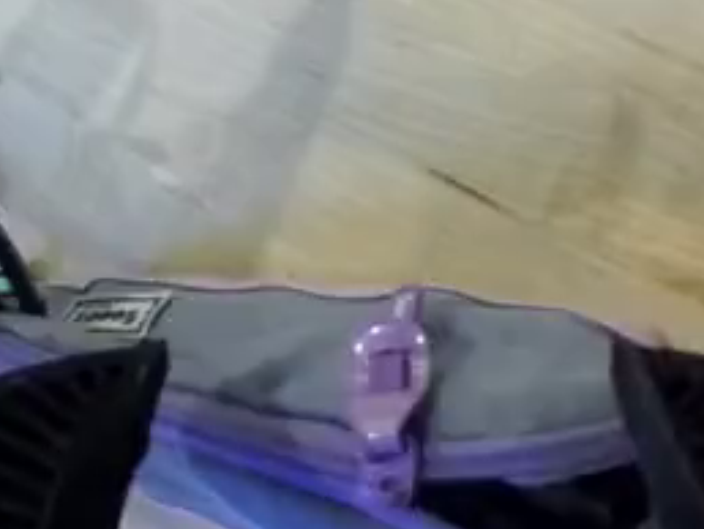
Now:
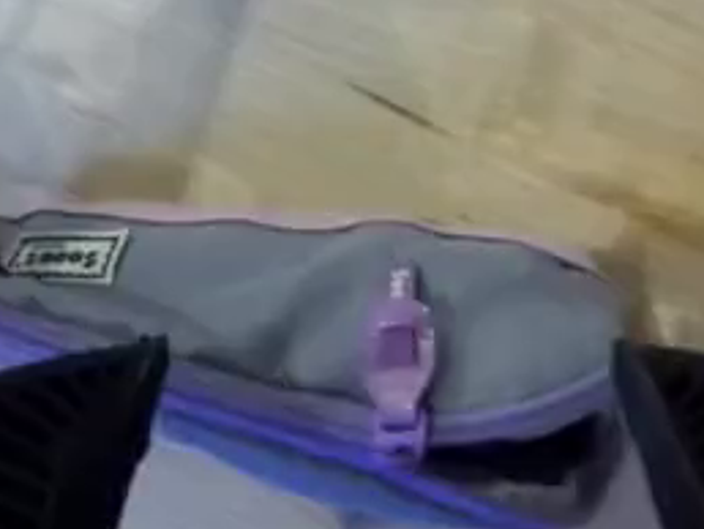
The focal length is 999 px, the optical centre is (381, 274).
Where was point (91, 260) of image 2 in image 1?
[131, 317]
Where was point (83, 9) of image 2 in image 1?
[183, 97]
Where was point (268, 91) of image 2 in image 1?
[344, 173]
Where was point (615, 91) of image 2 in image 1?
[697, 172]
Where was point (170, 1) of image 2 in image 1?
[261, 88]
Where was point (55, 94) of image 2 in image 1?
[150, 175]
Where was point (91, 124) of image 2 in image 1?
[178, 204]
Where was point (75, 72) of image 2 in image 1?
[169, 155]
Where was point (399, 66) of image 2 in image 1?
[473, 148]
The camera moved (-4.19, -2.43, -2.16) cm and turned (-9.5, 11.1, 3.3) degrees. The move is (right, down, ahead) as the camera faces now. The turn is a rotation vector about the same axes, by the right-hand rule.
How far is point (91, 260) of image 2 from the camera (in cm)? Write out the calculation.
Match in image 1: (131, 317)
Lens distortion: small
With the camera's turn undone = (131, 317) rotated by (9.5, -11.1, -3.3) degrees = (-92, 169)
Parallax in x = -92 − 91 = -183 px
Pixels from centre = -92 − 381 = -473 px
Depth = (focal length × move right − pixels from centre × move ahead) ÷ parallax = (999 × (-4.19) − (-473) × (-2.16)) ÷ (-183) = (-4185.81 − 1021.68) ÷ (-183) = -5207.49 ÷ (-183) = 28.5 cm
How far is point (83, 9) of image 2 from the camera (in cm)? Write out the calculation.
Match in image 1: (183, 97)
Lens distortion: small
With the camera's turn undone = (183, 97) rotated by (9.5, -11.1, -3.3) degrees = (-60, -79)
Parallax in x = -60 − 83 = -143 px
Pixels from centre = -60 − 381 = -441 px
Depth = (focal length × move right − pixels from centre × move ahead) ÷ parallax = (999 × (-4.19) − (-441) × (-2.16)) ÷ (-143) = (-4185.81 − 952.56) ÷ (-143) = -5138.37 ÷ (-143) = 35.9 cm
